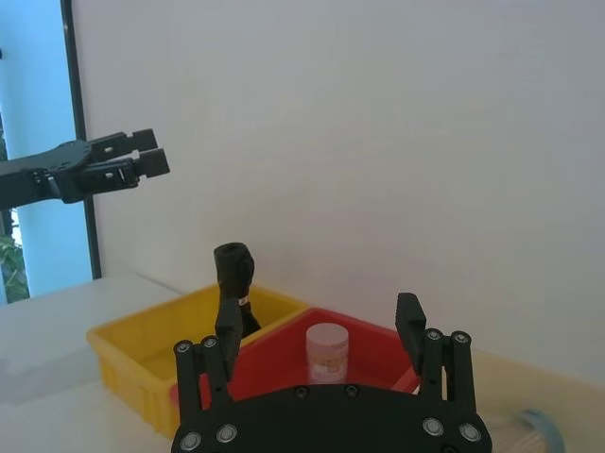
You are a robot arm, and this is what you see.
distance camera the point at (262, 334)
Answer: The point at (262, 334) is at a depth of 45.3 cm.
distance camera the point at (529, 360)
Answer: The point at (529, 360) is at a depth of 38.1 cm.
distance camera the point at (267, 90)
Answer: The point at (267, 90) is at a depth of 52.6 cm.
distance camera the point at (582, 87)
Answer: The point at (582, 87) is at a depth of 31.4 cm.
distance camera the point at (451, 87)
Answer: The point at (451, 87) is at a depth of 37.9 cm.
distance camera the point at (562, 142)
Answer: The point at (562, 142) is at a depth of 33.0 cm.
